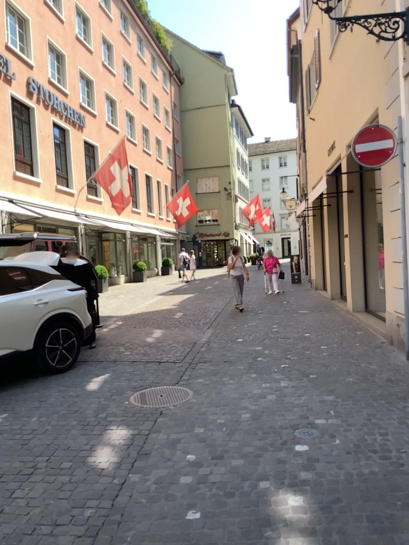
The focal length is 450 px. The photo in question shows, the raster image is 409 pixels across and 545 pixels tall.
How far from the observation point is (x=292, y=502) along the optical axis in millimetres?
2738

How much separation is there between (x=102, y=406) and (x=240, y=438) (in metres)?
1.65

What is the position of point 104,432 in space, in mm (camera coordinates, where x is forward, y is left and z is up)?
(4031, 904, -1444)

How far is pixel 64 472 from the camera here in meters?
3.31

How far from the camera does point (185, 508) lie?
2.77m

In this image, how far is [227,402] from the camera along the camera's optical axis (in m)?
4.63

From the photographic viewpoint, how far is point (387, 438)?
139 inches

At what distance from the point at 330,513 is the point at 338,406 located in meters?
1.75

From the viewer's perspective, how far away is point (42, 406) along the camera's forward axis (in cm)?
476

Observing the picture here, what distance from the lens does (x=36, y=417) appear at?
447cm

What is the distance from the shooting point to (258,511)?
2684 millimetres

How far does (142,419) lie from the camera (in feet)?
14.1

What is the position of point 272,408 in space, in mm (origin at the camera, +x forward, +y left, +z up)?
(4352, -651, -1333)

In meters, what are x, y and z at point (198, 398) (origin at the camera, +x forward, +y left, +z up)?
(4.82, 0.08, -1.36)
